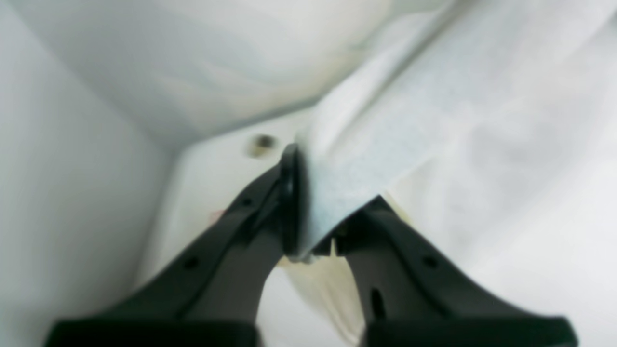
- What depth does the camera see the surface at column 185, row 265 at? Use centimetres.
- 6.1 centimetres.
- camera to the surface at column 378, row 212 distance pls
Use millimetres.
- The camera is 81 millimetres from the surface at column 378, row 212.
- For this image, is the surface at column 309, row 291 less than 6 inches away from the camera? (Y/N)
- N
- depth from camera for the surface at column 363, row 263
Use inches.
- About 3.4 inches.
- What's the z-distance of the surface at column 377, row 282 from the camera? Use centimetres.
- Its depth is about 7.8 centimetres.
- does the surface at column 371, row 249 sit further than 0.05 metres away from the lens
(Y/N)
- Y
